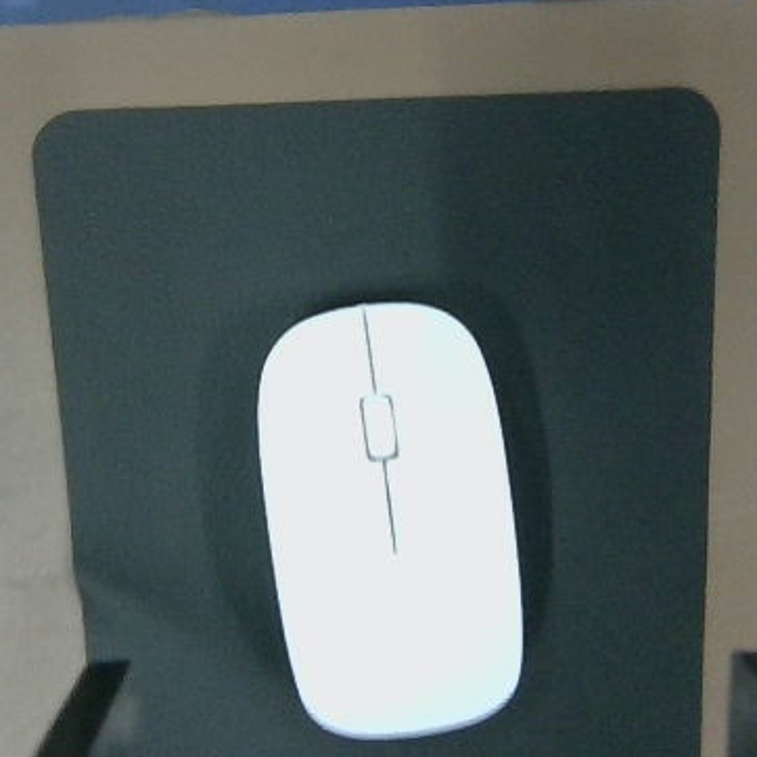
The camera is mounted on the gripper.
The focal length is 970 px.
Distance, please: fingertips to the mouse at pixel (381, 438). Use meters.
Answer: approximately 0.073 m
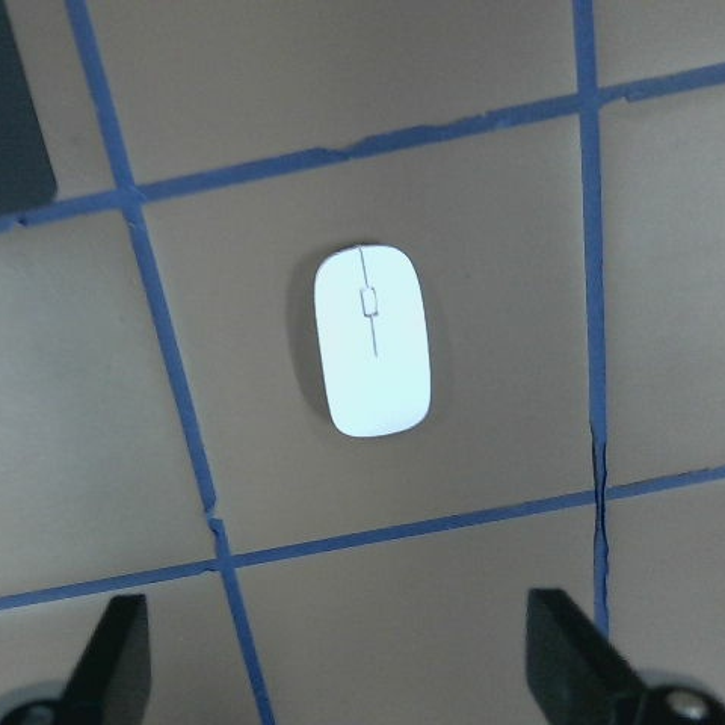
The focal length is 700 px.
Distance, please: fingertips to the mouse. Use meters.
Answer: approximately 0.235 m
